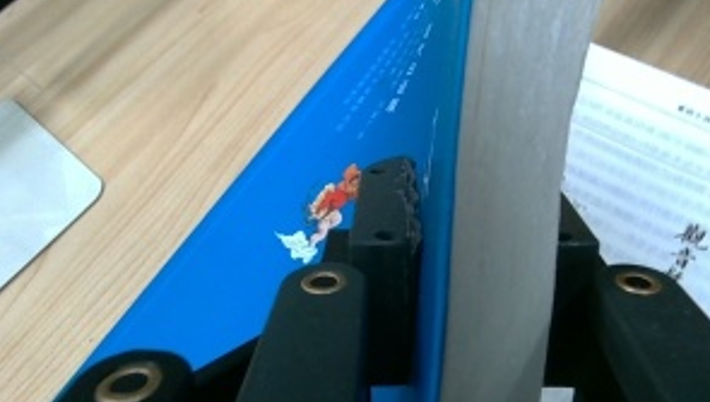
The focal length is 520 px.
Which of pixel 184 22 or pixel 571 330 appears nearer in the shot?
pixel 571 330

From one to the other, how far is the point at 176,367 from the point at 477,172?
0.046 meters

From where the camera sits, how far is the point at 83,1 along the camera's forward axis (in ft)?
1.299

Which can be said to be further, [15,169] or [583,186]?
[15,169]

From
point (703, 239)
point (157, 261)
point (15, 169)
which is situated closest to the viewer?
point (703, 239)

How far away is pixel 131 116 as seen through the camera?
301mm

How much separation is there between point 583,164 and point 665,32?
7.7cm

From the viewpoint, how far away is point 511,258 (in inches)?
2.85

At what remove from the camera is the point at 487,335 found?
0.238ft

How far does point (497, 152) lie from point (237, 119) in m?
0.216

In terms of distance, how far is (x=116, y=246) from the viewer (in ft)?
0.821

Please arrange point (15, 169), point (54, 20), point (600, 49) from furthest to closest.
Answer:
point (54, 20)
point (15, 169)
point (600, 49)

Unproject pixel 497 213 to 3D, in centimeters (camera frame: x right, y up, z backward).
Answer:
(2.0, -0.2, -7.2)

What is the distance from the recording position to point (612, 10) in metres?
0.227

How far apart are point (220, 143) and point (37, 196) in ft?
0.336

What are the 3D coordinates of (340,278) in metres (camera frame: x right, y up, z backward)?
(-0.002, -0.012, -0.079)

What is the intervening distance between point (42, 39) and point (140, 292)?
0.799 ft

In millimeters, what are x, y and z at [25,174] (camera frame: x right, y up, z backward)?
(-175, 14, -301)

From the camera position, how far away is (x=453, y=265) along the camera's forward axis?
7.2cm

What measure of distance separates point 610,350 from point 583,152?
143mm

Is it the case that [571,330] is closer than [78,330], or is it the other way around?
[571,330]

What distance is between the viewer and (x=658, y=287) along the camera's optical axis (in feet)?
0.232

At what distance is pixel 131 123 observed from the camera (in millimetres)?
298
